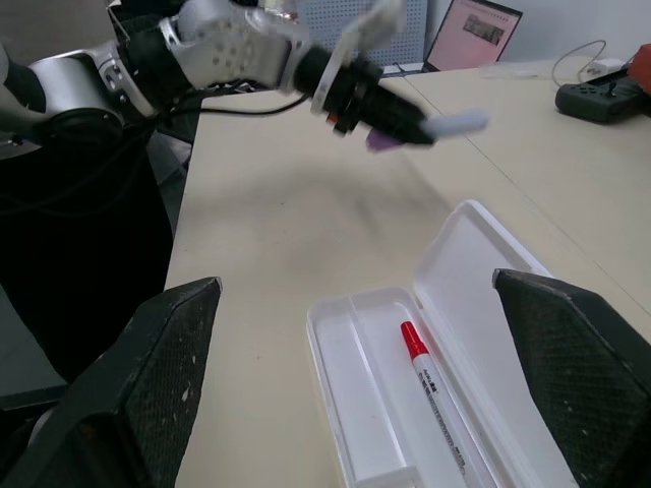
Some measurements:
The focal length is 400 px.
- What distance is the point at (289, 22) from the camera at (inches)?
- Maybe 13.0 inches.
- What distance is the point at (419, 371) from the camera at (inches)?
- Maybe 10.8 inches.
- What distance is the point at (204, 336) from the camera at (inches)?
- Maybe 3.6 inches.
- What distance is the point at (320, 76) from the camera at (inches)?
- Maybe 13.4 inches.
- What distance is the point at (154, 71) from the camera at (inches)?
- Maybe 12.7 inches.
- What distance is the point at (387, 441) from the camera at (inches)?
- Maybe 9.5 inches.
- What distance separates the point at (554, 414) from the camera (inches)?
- It's roughly 3.0 inches from the lens.
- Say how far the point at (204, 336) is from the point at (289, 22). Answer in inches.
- Looks like 12.4 inches.
